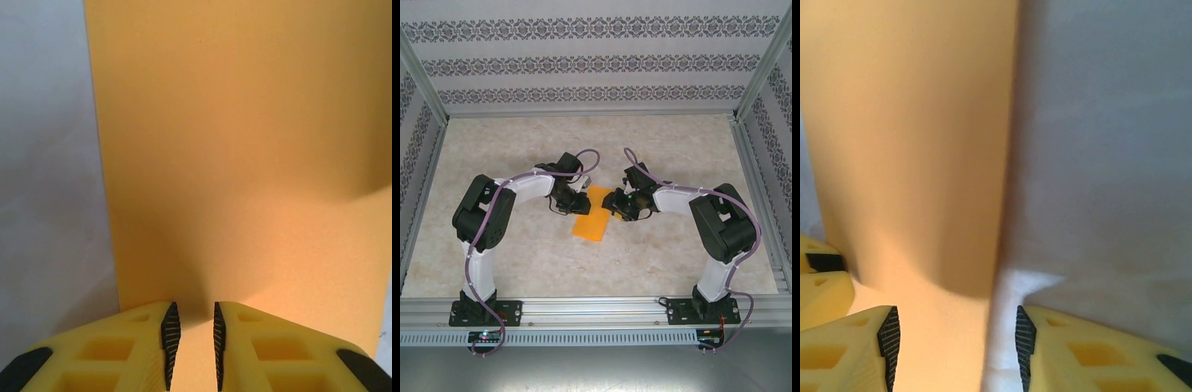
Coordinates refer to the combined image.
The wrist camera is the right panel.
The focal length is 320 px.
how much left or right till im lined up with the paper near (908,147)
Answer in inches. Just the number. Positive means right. -0.6
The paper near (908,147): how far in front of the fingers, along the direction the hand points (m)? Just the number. 0.027
